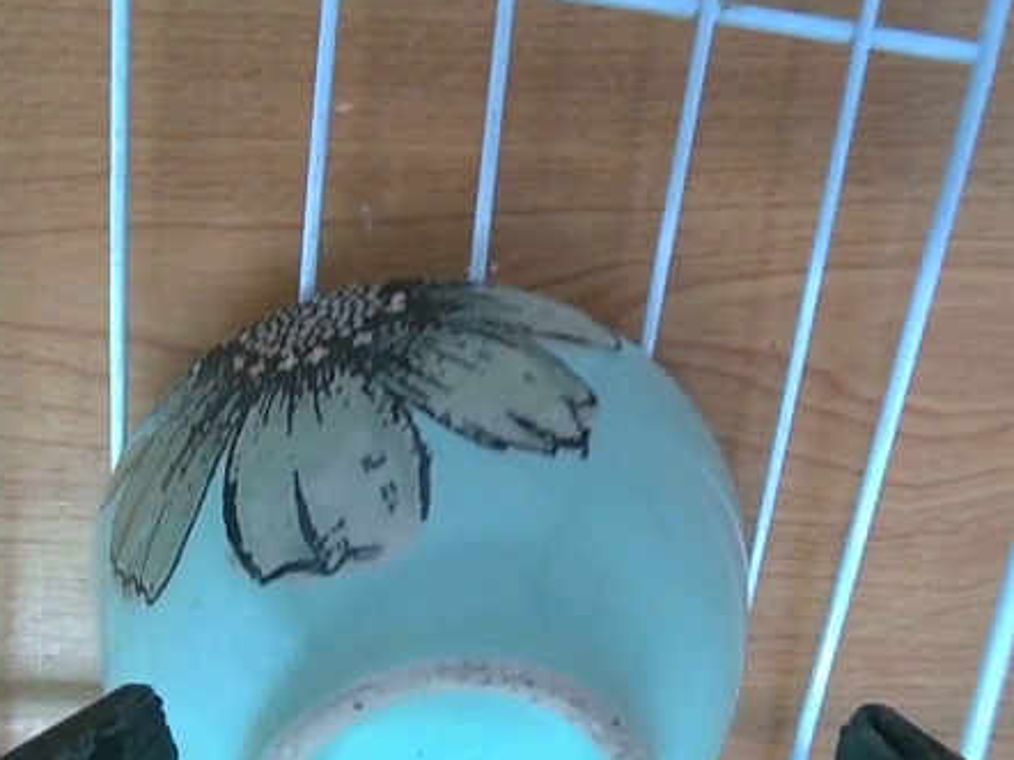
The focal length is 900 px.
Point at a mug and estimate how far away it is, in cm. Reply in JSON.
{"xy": [420, 570], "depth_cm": 10.7}
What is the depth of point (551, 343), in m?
0.133
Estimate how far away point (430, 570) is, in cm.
10.7
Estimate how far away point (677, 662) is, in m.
0.119
